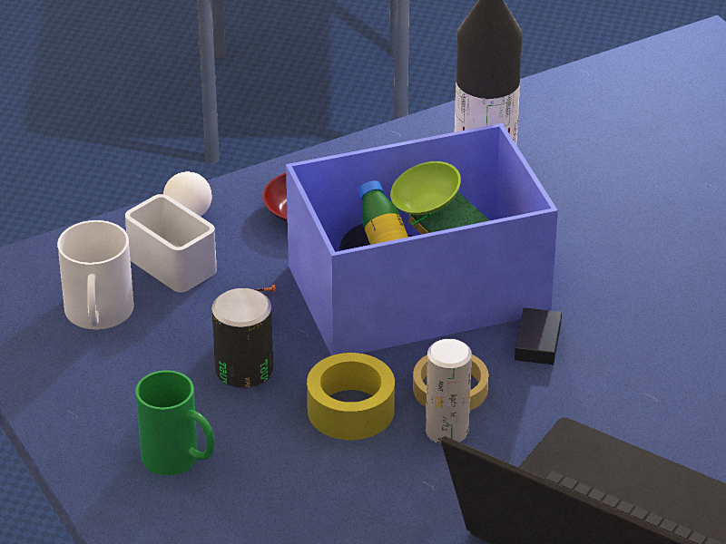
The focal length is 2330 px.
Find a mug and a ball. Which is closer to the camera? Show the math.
Mug: pixel (170, 423), depth ≈ 276.4 cm
Ball: pixel (190, 191), depth ≈ 316.2 cm
Comparison: 276.4 < 316.2
Answer: mug
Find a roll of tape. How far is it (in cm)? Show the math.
Location: (356, 412)
Endpoints: (307, 396), (394, 396)
Apparent size = 394 - 307 = 87 px
Actual size ≈ 10.7 cm
Distance = focal length * actual size / apparent size = 2330 * 10.7 / 87 = 286.6 cm
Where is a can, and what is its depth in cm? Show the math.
Location: (242, 337)
Endpoints: (241, 288), (244, 387)
Apparent size = sqrt((244 - 241)^2 + (387 - 288)^2) = 99 px
Actual size ≈ 12.6 cm
Distance = focal length * actual size / apparent size = 2330 * 12.6 / 99 = 296.5 cm
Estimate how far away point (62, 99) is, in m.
4.873
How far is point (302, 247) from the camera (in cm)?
302.3
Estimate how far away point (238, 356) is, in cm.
290.0
